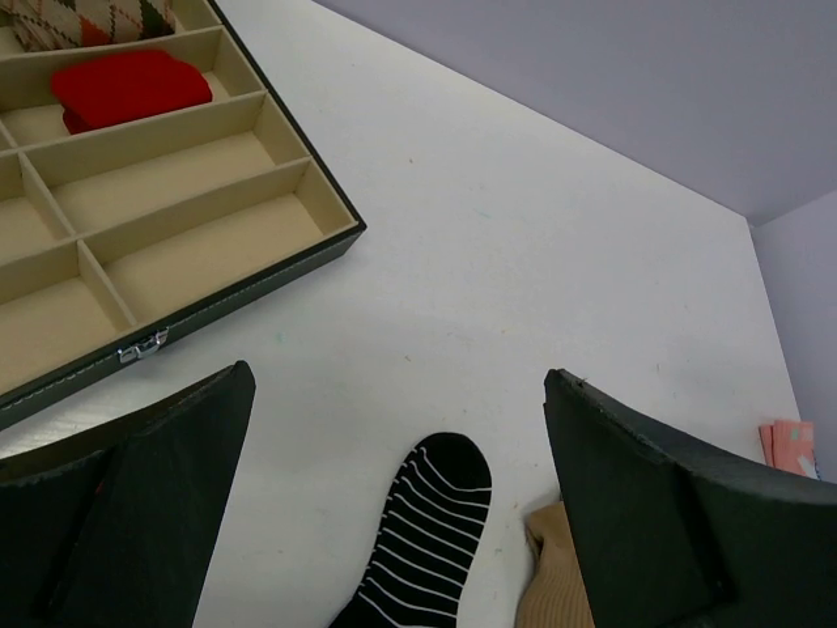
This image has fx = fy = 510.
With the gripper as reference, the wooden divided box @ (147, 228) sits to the left.
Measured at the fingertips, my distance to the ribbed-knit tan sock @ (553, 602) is 12.5 in.
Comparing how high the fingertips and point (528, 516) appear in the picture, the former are higher.
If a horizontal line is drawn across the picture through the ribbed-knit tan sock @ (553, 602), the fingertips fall above it.
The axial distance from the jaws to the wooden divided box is 6.2 in.
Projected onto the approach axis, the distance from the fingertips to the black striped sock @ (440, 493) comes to 2.3 in.
